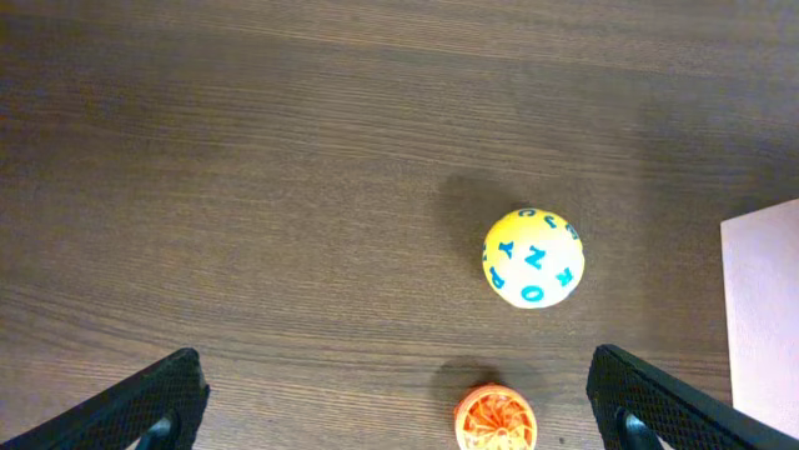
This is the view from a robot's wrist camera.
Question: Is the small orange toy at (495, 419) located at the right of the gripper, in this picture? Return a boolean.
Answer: True

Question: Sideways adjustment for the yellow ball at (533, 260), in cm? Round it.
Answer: 8cm to the right.

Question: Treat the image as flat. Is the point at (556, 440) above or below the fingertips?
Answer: Below.

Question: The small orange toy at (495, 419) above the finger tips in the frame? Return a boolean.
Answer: False.

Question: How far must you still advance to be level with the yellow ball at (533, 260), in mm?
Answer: 140mm.

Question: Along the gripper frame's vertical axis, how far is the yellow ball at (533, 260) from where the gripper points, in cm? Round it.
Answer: 5cm down.

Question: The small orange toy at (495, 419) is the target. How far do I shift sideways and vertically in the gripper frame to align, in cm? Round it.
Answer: 6cm to the right, 15cm down.

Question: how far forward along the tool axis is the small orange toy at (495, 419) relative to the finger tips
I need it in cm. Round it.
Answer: 11cm.

